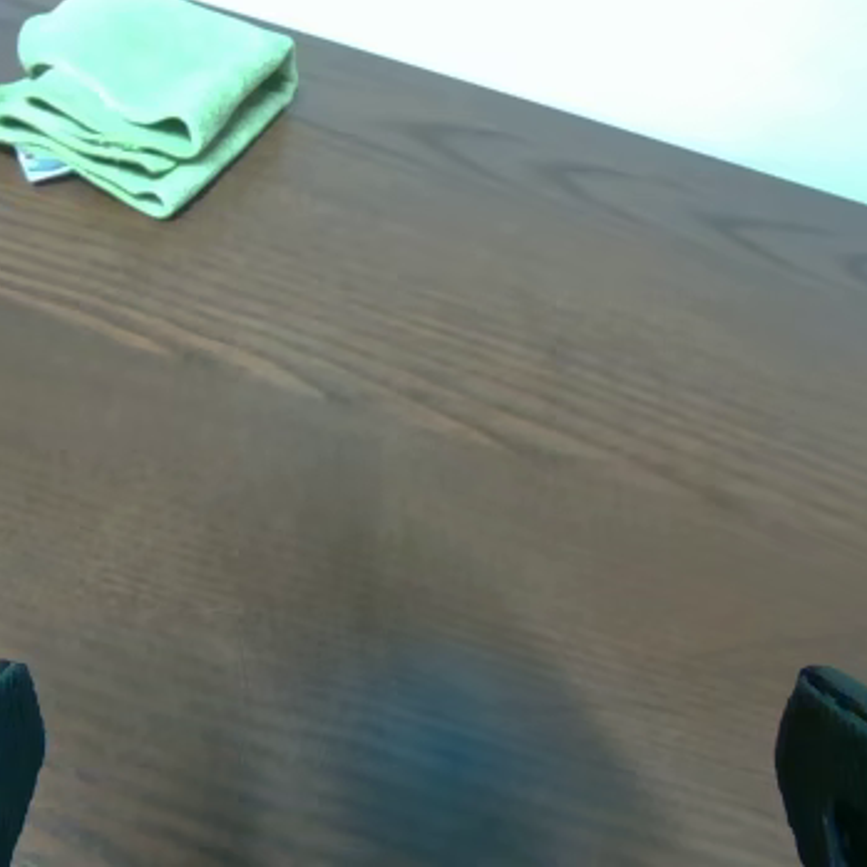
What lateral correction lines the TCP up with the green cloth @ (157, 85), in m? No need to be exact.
left by 0.12

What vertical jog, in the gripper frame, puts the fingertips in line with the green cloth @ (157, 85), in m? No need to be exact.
up by 0.05

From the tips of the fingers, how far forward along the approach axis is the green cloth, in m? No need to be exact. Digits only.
0.35

